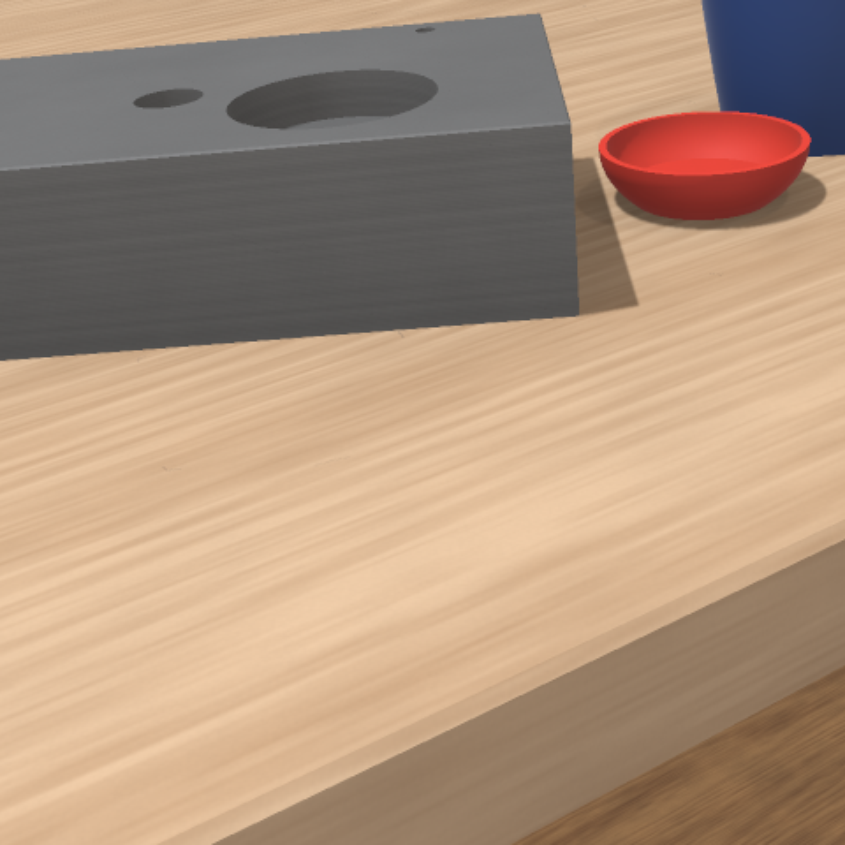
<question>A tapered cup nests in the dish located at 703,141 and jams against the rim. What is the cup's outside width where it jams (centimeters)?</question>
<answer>5</answer>
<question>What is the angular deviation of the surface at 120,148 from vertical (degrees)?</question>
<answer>90</answer>
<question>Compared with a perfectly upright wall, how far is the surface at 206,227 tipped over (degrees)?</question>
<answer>0</answer>
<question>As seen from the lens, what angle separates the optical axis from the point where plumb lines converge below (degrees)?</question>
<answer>62</answer>
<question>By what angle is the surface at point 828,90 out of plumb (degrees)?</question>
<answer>10</answer>
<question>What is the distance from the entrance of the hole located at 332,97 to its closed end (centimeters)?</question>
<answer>1</answer>
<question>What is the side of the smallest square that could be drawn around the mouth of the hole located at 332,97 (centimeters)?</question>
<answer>5</answer>
